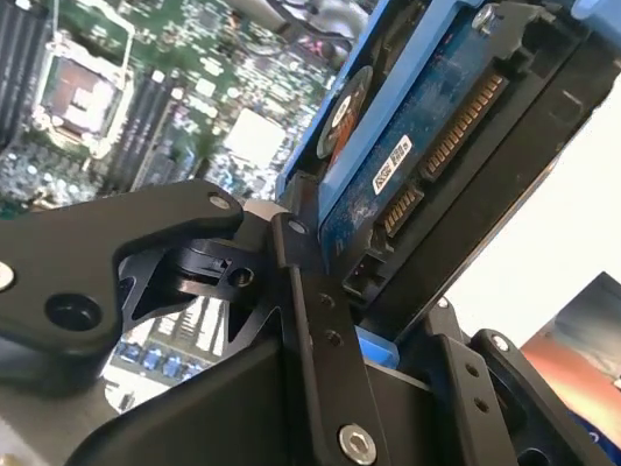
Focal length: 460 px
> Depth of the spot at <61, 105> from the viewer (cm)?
Approximately 44.4 cm.
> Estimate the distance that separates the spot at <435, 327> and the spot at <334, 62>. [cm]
Approximately 36.6 cm.
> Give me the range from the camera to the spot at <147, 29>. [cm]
Approximately 41.2 cm.
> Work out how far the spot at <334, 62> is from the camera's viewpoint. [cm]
Approximately 42.5 cm.
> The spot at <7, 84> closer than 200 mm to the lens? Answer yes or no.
No.
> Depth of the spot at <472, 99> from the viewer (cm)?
Approximately 9.0 cm.
